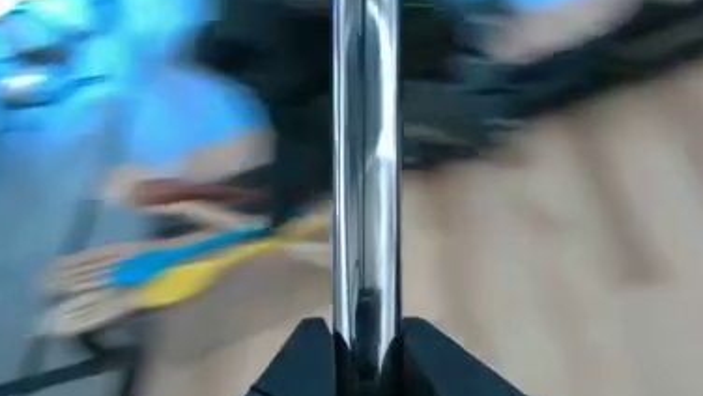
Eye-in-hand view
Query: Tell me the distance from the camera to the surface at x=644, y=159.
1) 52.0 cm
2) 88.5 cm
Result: 1
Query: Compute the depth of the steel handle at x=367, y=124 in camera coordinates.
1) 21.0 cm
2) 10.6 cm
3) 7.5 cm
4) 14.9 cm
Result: 2
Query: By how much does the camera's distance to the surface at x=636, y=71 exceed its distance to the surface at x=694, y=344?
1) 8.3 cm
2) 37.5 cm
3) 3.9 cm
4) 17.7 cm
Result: 4
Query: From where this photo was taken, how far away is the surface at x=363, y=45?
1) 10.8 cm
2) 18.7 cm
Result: 1
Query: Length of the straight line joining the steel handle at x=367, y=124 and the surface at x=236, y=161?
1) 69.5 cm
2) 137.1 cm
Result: 1
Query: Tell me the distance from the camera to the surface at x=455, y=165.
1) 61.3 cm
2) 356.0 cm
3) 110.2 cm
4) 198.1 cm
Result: 1
